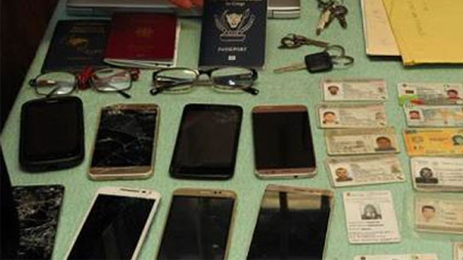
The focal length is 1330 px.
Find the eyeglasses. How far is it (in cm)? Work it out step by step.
Location: (211, 80)
Edges: (153, 80), (257, 77)
Apparent size = √((257 − 153)² + (80 − 77)²) = 104 px
Actual size ≈ 12.7 cm
Distance from the camera = focal length × actual size / apparent size = 1330 × 12.7 / 104 = 162.4 cm
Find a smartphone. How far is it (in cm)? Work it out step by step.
Location: (125, 142)
Edges: (107, 178), (143, 104)
Apparent size = √((143 − 107)² + (178 − 104)²) = 82 px
Actual size ≈ 9.3 cm
Distance from the camera = focal length × actual size / apparent size = 1330 × 9.3 / 82 = 150.8 cm
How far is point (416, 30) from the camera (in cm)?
171.7
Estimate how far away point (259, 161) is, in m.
1.491
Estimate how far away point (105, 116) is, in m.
1.547
